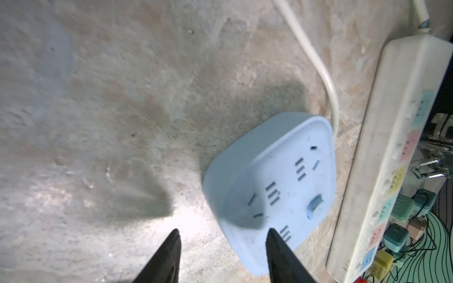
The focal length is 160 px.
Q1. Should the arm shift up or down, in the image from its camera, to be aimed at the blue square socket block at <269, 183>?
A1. Up.

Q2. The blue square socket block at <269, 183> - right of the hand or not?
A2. Yes.

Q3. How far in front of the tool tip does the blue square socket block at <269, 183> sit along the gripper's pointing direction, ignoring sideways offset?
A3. Approximately 11 millimeters.

